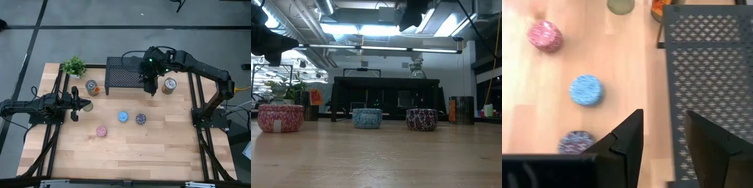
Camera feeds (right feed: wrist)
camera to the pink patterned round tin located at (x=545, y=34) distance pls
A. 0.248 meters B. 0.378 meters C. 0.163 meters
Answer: B. 0.378 meters
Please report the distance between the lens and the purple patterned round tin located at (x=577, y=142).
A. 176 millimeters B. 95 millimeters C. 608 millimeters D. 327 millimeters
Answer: D. 327 millimeters
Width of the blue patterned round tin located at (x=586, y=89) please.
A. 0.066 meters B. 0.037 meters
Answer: A. 0.066 meters
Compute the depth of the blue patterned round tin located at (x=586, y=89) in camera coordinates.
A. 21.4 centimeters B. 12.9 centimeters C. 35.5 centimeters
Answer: C. 35.5 centimeters
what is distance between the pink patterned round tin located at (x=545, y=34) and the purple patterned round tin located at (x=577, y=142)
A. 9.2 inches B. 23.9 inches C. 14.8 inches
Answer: A. 9.2 inches
